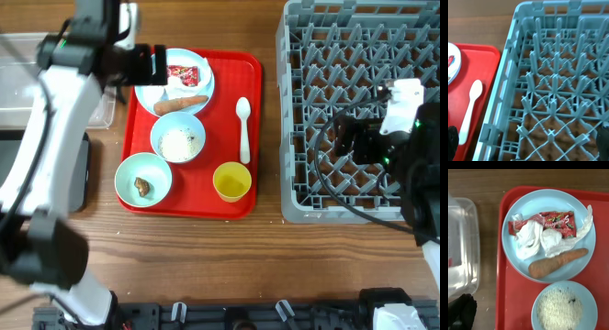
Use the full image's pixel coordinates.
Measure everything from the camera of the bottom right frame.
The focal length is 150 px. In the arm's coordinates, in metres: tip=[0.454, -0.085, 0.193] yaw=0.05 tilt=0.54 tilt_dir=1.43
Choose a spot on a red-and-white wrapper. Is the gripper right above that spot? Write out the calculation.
Red-and-white wrapper: pixel (556, 220)
Spot straight below the gripper: (533, 274)
Offset right in the image ≈ 0.042 m
Offset up in the image ≈ 0.104 m
Image right, in the arm's axes = (cos(yaw), sin(yaw)) = (cos(0.05), sin(0.05)) = (0.999, 0.050)
Image up, in the arm's axes = (-sin(yaw), cos(yaw)) = (-0.050, 0.999)
Move = offset right × image right + offset up × image up = 0.042 × (0.999, 0.050) + 0.104 × (-0.050, 0.999) = (0.037, 0.106) m
Target = tip + move = (0.454, -0.085) + (0.037, 0.106) = (0.491, 0.021) m
Length of the move = √(0.037² + 0.106²) = 0.112 m
Lined up (within 0.02 m)? 0.112 ≥ 0.02, so no
